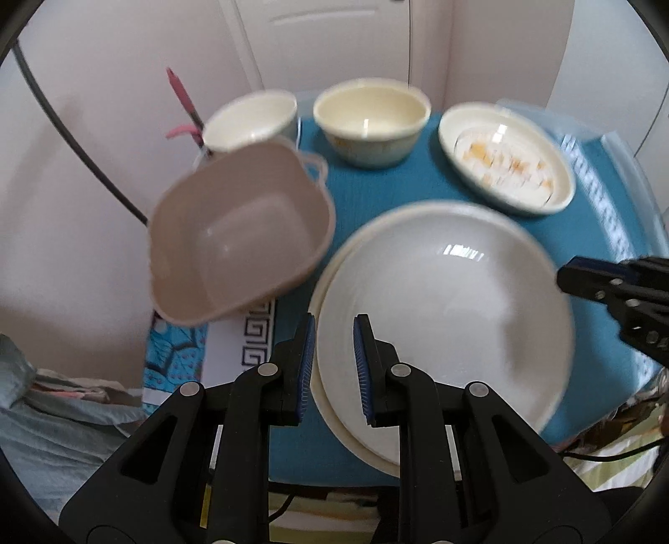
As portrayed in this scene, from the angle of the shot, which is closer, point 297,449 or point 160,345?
point 297,449

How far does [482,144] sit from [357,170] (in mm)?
170

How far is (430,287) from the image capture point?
7.72 inches

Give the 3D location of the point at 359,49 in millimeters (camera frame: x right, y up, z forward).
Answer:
(115, 961, 848)

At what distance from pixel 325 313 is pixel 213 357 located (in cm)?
11.4

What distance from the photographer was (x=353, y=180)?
10.61 inches

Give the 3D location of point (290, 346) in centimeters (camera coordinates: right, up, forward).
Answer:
(-1.7, -3.3, 9.7)

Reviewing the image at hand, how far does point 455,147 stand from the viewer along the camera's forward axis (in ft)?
0.840

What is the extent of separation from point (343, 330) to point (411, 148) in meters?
0.195

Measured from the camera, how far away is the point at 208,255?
0.235 meters

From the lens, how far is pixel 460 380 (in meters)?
0.164

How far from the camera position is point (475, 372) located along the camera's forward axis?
0.535 feet

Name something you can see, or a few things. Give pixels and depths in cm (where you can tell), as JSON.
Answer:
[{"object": "large white plate", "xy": [452, 310], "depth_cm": 18.9}, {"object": "pink utensil", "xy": [184, 105], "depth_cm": 36.5}, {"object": "black rod", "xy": [62, 126]}, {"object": "cream plate", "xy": [330, 276], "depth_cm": 18.8}, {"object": "tan handled bowl", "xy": [238, 234], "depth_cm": 24.4}]

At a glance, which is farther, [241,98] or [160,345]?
[241,98]

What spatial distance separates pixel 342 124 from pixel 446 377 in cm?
27.3

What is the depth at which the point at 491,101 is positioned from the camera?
559 mm

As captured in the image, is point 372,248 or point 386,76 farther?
point 386,76

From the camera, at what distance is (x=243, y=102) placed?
0.265 m
